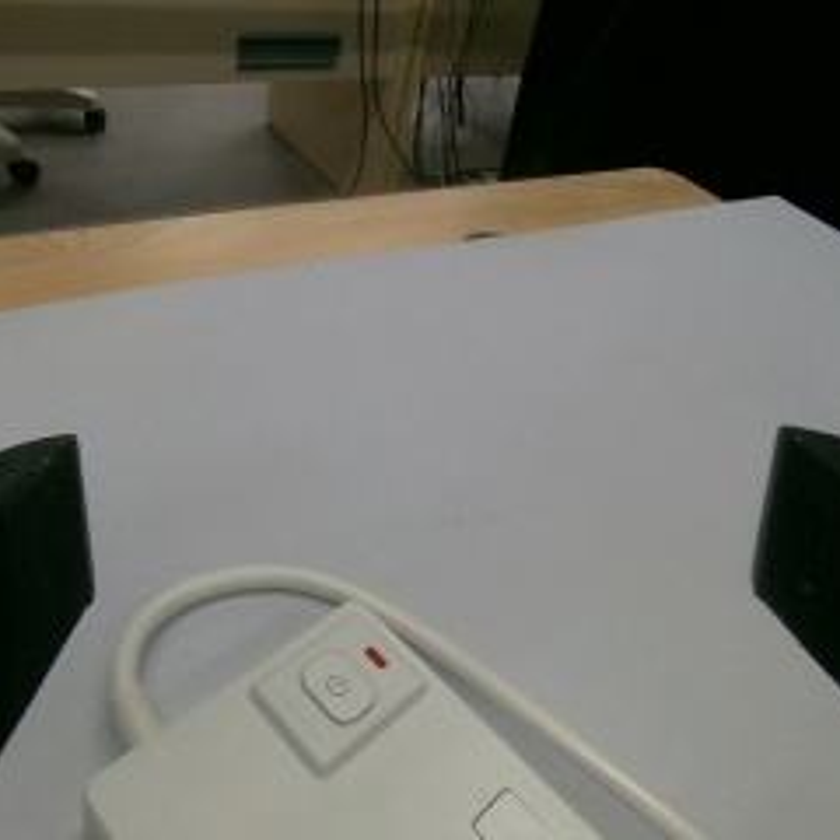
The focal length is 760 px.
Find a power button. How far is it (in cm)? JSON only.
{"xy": [341, 691], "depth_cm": 18.6}
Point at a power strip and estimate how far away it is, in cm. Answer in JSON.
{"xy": [334, 750], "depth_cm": 17.5}
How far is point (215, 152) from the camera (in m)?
1.922
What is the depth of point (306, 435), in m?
0.292
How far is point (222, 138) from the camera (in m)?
2.003
